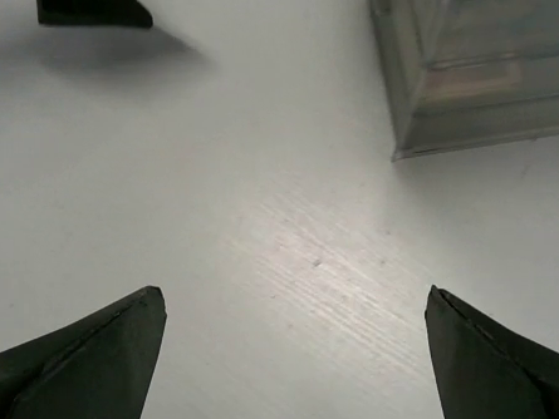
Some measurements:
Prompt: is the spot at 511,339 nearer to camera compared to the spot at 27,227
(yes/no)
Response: yes

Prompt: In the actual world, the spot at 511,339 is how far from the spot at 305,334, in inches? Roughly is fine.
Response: 10in

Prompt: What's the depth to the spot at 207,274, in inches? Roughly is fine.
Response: 14in

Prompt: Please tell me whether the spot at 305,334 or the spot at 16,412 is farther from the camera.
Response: the spot at 305,334

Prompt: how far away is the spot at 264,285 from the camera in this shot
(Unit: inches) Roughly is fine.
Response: 14in

